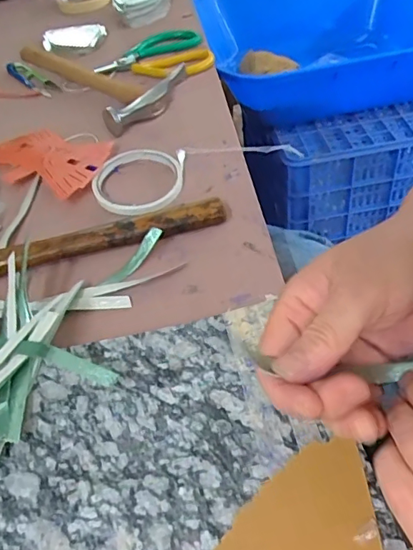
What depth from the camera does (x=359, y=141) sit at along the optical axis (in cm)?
109.7

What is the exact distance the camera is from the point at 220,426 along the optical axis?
304 millimetres

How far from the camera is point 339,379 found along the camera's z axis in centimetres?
22.2

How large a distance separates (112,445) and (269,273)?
18.0 cm

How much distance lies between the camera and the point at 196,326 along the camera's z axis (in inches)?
14.11

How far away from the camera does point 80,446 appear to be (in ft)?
1.00

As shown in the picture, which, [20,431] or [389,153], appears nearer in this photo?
[20,431]

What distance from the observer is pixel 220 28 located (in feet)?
4.12

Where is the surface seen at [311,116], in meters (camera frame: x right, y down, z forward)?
(0.239, -0.359, 1.136)

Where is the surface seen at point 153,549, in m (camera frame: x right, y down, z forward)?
(-0.028, 0.144, 0.261)

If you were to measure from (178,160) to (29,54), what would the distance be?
0.30 metres

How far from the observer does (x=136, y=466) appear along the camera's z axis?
0.963ft

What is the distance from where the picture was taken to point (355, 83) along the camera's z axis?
1065 mm

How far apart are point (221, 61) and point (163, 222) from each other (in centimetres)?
98.2

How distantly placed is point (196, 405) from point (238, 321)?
0.231 ft

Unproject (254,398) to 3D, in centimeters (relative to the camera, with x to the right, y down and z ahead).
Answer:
(3.0, 7.8, 31.4)

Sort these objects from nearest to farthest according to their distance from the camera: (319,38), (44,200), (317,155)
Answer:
(44,200)
(317,155)
(319,38)

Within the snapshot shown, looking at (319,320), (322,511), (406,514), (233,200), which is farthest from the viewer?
(233,200)

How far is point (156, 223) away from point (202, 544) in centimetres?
26.0

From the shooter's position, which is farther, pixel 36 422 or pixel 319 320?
pixel 36 422

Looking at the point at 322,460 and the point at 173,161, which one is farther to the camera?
the point at 173,161

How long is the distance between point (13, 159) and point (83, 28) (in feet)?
1.00

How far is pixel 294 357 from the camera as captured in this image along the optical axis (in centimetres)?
23.2
